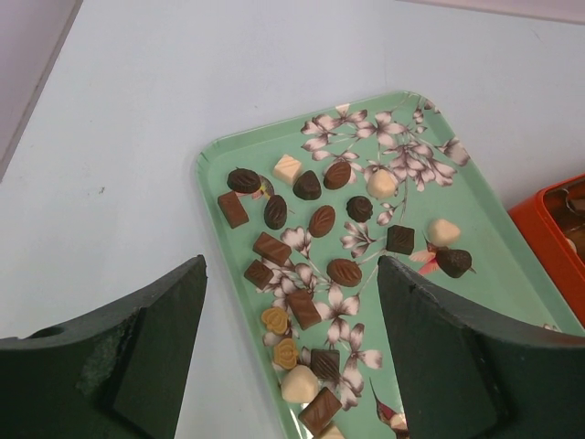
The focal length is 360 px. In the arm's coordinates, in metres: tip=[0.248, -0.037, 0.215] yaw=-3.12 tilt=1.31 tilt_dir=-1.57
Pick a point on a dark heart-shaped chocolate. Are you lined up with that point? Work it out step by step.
Dark heart-shaped chocolate: pixel (307, 187)
Where the gripper would land, going straight down: (276, 329)
Error right in the image ~ 0.030 m
Error up in the image ~ 0.146 m
Image right, in the arm's axes = (cos(yaw), sin(yaw)) = (cos(-3.12), sin(-3.12)) = (-1.000, -0.022)
Image up, in the arm's axes = (-sin(yaw), cos(yaw)) = (0.022, -1.000)
Move = error right * image right + error up * image up = 0.030 * (-1.000, -0.022) + 0.146 * (0.022, -1.000) = (-0.027, -0.147) m
Goal = tip + move = (0.248, -0.037) + (-0.027, -0.147) = (0.221, -0.184) m
Length of the move = sqrt((-0.027)**2 + (-0.147)**2) = 0.149 m
Lined up (within 0.02 m)? 0.149 >= 0.02, so no
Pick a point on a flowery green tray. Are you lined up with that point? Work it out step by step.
Flowery green tray: pixel (397, 133)
Where the gripper would land, going straight down: (276, 329)
Error right in the image ~ 0.145 m
Error up in the image ~ 0.237 m
Image right, in the arm's axes = (cos(yaw), sin(yaw)) = (cos(-3.12), sin(-3.12)) = (-1.000, -0.022)
Image up, in the arm's axes = (-sin(yaw), cos(yaw)) = (0.022, -1.000)
Move = error right * image right + error up * image up = 0.145 * (-1.000, -0.022) + 0.237 * (0.022, -1.000) = (-0.140, -0.240) m
Goal = tip + move = (0.248, -0.037) + (-0.140, -0.240) = (0.108, -0.277) m
Length of the move = sqrt((-0.140)**2 + (-0.240)**2) = 0.278 m
Lined up (within 0.02 m)? 0.278 >= 0.02, so no
